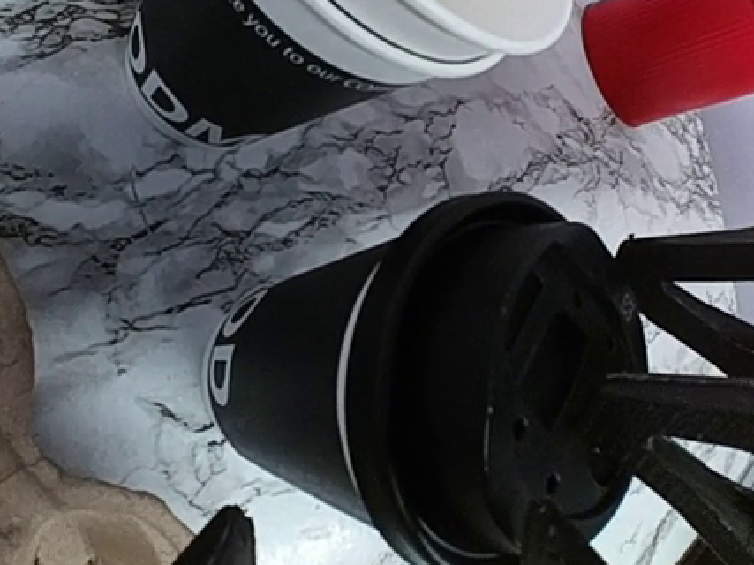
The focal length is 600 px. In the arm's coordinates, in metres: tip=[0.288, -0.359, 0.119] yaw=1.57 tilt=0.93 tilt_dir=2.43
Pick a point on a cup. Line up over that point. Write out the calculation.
Cup: at (412, 378)
Where the gripper would land: (351, 520)
Gap right in the picture ~ 0.007 m
Gap up in the picture ~ 0.027 m
Picture right, in the arm's axes = (cos(yaw), sin(yaw)) = (cos(1.57), sin(1.57)) = (0.001, 1.000)
Picture up, in the arm's axes = (-sin(yaw), cos(yaw)) = (-1.000, 0.001)
Move = gap right * picture right + gap up * picture up = 0.007 * (0.001, 1.000) + 0.027 * (-1.000, 0.001) = (-0.027, 0.007) m
Goal = tip + move = (0.288, -0.359) + (-0.027, 0.007) = (0.261, -0.352) m
Distance to move = sqrt((-0.027)**2 + 0.007**2) = 0.028 m
Lined up before moving (within 0.02 m)? 0.028 >= 0.02, so no
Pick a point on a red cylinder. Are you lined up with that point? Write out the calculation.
Red cylinder: at (694, 37)
Where the gripper would land: (351, 520)
Gap right in the picture ~ 0.299 m
Gap up in the picture ~ 0.227 m
Picture right, in the arm's axes = (cos(yaw), sin(yaw)) = (cos(1.57), sin(1.57)) = (0.001, 1.000)
Picture up, in the arm's axes = (-sin(yaw), cos(yaw)) = (-1.000, 0.001)
Move = gap right * picture right + gap up * picture up = 0.299 * (0.001, 1.000) + 0.227 * (-1.000, 0.001) = (-0.227, 0.299) m
Goal = tip + move = (0.288, -0.359) + (-0.227, 0.299) = (0.061, -0.060) m
Distance to move = sqrt((-0.227)**2 + 0.299**2) = 0.375 m
Lined up (within 0.02 m)? 0.375 >= 0.02, so no
